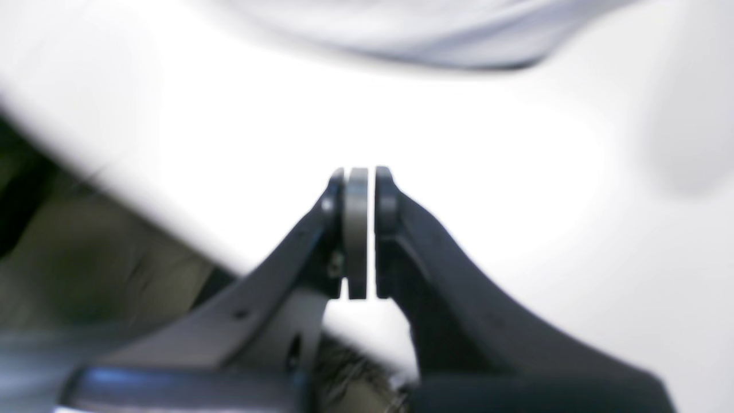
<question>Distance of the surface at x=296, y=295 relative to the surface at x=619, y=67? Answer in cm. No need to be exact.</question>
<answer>29</answer>
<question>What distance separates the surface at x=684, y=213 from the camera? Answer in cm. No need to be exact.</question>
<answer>21</answer>
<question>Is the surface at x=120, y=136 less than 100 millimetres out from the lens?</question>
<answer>No</answer>
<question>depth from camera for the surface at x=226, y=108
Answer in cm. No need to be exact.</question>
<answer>23</answer>
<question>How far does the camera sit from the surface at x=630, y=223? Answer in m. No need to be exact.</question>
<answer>0.21</answer>
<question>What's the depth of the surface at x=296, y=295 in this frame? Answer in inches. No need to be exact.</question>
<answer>3</answer>
